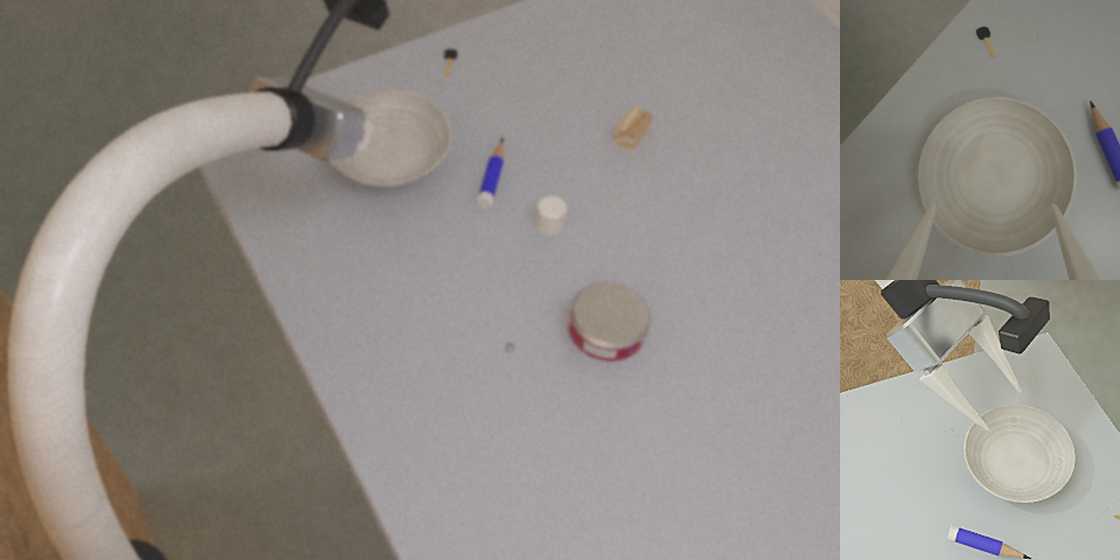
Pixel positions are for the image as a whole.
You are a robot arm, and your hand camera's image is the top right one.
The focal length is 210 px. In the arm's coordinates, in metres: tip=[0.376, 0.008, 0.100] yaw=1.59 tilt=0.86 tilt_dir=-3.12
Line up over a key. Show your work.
Key: at (985, 36)
Where the gripper would land if it went straight down: (993, 203)
Gap right in the image ≈ -0.013 m
Gap up in the image ≈ 0.221 m
Image right, in the arm's axes = (cos(yaw), sin(yaw)) = (cos(1.59), sin(1.59)) = (-0.019, 1.000)
Image up, in the arm's axes = (-sin(yaw), cos(yaw)) = (-1.000, -0.019)
Move = gap right × image right + gap up × image up = -0.013 × (-0.019, 1.000) + 0.221 × (-1.000, -0.019) = (-0.221, -0.017) m
New position = tip + move = (0.376, 0.008) + (-0.221, -0.017) = (0.155, -0.009) m
Distance to move = √((-0.221)² + (-0.017)²) = 0.222 m
Lined up before moving (within 0.02 m)? 0.222 ≥ 0.02, so no
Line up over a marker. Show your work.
Marker: at (1113, 152)
Where the gripper would land if it went straight down: (993, 203)
Gap right in the image ≈ 0.132 m
Gap up in the image ≈ 0.054 m
Image right, in the arm's axes = (cos(yaw), sin(yaw)) = (cos(1.59), sin(1.59)) = (-0.019, 1.000)
Image up, in the arm's axes = (-sin(yaw), cos(yaw)) = (-1.000, -0.019)
Move = gap right × image right + gap up × image up = 0.132 × (-0.019, 1.000) + 0.054 × (-1.000, -0.019) = (-0.057, 0.131) m
New position = tip + move = (0.376, 0.008) + (-0.057, 0.131) = (0.319, 0.139) m
Distance to move = √((-0.057)² + 0.131²) = 0.143 m
Lined up before moving (within 0.02 m)? 0.143 ≥ 0.02, so no
